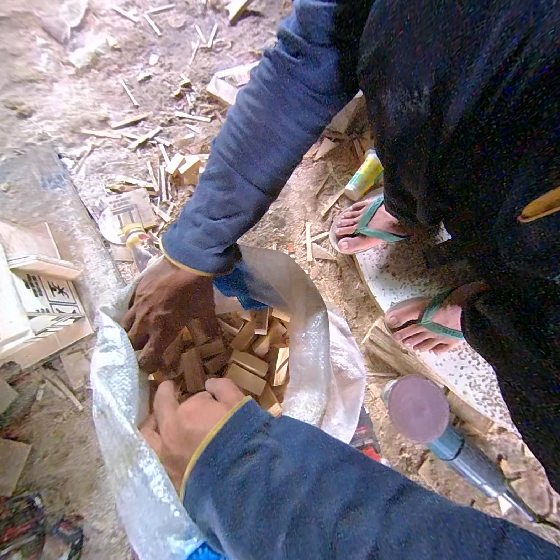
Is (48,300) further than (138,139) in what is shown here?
No

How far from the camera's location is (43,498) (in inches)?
17.27

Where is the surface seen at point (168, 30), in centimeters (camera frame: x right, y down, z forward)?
(-31.5, -70.3, 66.4)

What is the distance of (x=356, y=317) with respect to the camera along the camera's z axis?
0.527 metres

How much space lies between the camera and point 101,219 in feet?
1.738

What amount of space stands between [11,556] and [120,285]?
1.630 ft

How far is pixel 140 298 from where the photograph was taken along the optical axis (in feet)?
0.862

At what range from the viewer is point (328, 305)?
1.733 feet

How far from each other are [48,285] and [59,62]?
66.5 cm

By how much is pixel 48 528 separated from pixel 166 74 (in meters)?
1.025

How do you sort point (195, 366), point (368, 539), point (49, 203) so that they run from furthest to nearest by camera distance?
point (49, 203) > point (195, 366) > point (368, 539)

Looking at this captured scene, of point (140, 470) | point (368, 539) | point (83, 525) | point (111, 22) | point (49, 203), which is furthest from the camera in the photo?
point (111, 22)

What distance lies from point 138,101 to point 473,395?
1.024m

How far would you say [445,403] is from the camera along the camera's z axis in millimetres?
377

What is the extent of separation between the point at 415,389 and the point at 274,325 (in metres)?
0.259

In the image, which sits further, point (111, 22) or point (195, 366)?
point (111, 22)

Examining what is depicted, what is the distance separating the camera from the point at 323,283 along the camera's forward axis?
0.537m

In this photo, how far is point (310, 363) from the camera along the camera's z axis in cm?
25.0

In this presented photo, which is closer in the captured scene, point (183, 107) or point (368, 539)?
point (368, 539)

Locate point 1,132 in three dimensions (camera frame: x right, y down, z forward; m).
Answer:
(-0.681, -0.362, 0.576)

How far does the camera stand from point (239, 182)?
0.244 meters

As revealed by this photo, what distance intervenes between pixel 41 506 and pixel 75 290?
0.401 m

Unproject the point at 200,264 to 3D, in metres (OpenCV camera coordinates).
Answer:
(-0.081, -0.016, 0.241)
